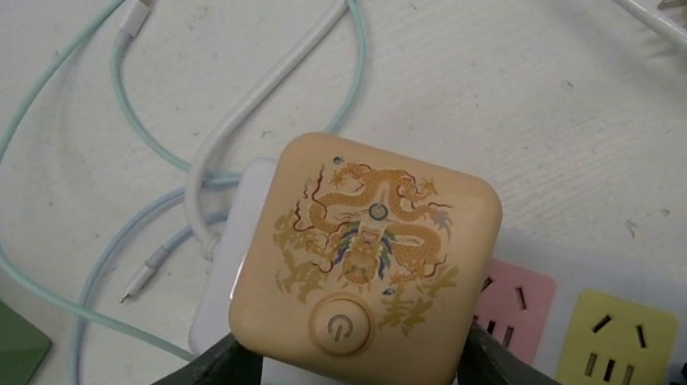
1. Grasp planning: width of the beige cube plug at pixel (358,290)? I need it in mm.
52mm
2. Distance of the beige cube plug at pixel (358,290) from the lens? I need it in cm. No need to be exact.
That's 11cm.
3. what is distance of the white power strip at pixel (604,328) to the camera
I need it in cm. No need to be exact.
It's 17cm away.
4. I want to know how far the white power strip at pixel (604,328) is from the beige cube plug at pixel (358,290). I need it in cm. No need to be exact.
Approximately 10cm.
